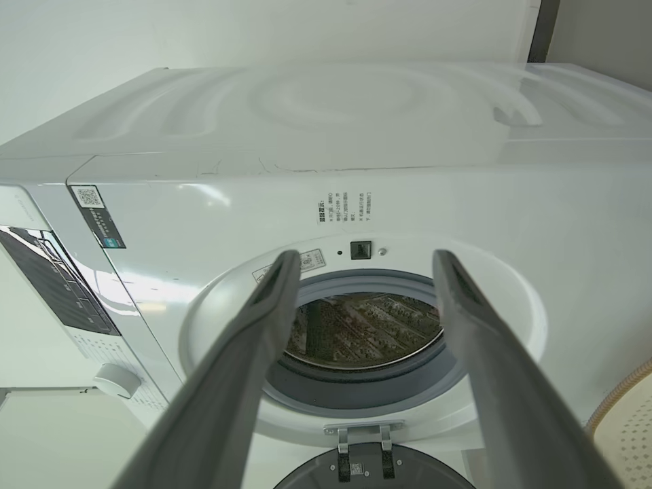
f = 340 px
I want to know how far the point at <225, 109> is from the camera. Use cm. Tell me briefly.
From the viewpoint of this photo, the point at <225, 109> is 43.8 cm away.
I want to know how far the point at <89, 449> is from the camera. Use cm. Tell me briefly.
From the viewpoint of this photo, the point at <89, 449> is 119.1 cm away.
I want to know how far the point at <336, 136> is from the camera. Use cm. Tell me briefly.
From the viewpoint of this photo, the point at <336, 136> is 34.6 cm away.
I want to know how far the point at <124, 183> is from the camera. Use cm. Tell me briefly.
From the viewpoint of this photo, the point at <124, 183> is 28.9 cm away.
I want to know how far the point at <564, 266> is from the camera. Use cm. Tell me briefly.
From the viewpoint of this photo, the point at <564, 266> is 34.2 cm away.
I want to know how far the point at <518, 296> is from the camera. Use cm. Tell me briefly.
From the viewpoint of this photo, the point at <518, 296> is 39.3 cm away.
